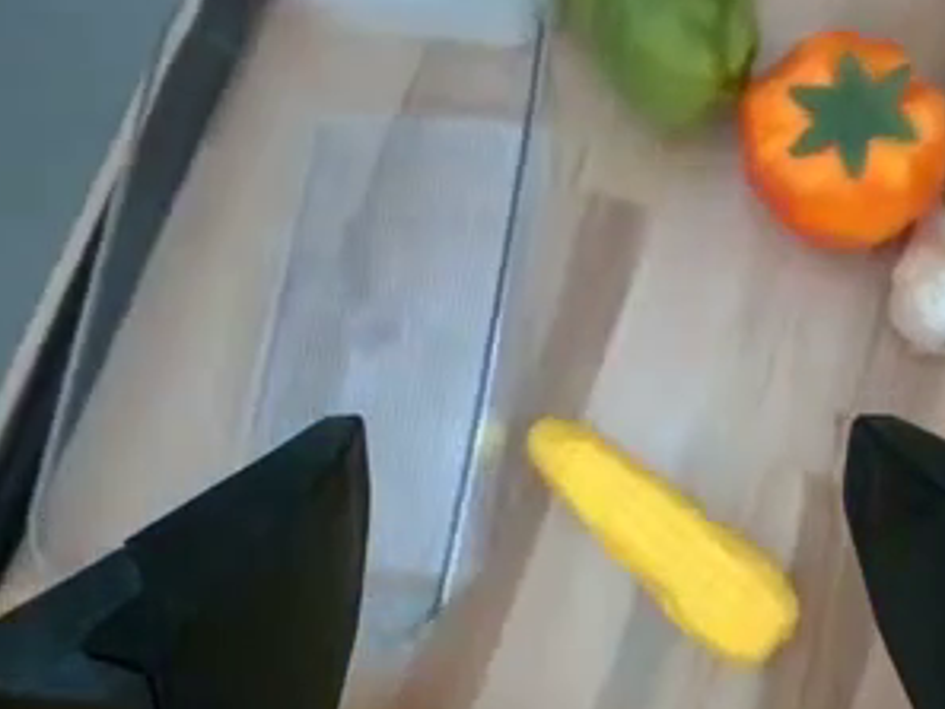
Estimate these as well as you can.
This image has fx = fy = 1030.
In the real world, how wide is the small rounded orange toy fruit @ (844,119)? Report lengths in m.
0.077 meters
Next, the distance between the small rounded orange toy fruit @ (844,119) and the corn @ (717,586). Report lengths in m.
0.173 meters
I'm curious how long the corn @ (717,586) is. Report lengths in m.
0.117 meters
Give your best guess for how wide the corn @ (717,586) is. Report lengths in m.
0.033 meters
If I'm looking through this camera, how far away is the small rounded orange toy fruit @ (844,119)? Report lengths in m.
0.371 meters
